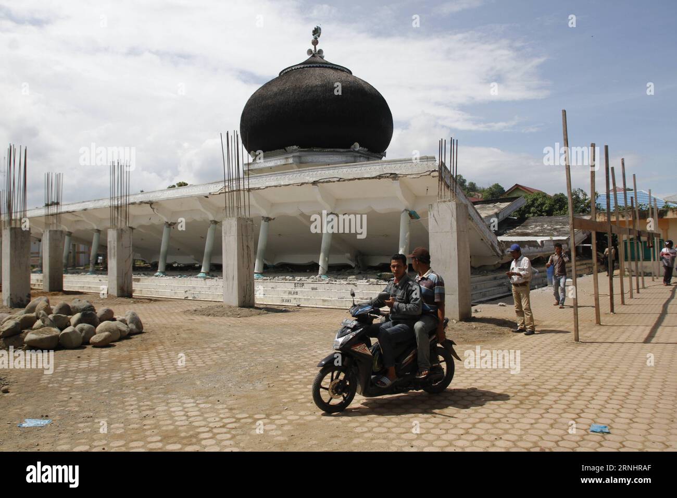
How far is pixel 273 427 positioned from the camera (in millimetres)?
3967

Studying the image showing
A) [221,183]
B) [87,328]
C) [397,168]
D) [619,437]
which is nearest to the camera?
[619,437]

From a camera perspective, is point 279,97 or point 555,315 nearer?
point 555,315

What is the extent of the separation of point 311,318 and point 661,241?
23564mm

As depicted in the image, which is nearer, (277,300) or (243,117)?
(277,300)

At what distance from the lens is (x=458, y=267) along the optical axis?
29.9ft

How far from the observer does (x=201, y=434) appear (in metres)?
3.86

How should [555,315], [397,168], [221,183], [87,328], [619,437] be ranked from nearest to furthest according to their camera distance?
[619,437] → [87,328] → [555,315] → [397,168] → [221,183]

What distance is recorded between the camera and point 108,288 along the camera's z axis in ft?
52.5

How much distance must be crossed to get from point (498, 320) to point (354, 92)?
12433 mm

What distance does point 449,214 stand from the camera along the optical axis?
368 inches

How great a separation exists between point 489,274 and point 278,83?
11.4 meters

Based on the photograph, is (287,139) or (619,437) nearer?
(619,437)

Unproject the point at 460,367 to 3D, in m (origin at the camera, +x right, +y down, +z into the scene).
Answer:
(1.51, 1.47, 6.05)

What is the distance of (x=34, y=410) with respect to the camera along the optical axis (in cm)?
466

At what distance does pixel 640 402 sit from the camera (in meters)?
4.39

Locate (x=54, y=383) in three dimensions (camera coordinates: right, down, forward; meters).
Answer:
(-3.31, 1.57, 5.70)

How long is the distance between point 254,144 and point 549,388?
17470 millimetres

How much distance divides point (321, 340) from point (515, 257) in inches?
141

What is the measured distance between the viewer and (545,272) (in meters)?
19.6

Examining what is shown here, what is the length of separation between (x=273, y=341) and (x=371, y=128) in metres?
13.4

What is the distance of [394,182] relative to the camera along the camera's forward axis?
13844 mm

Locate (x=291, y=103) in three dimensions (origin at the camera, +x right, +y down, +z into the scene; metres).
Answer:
(-1.80, -5.63, 18.91)
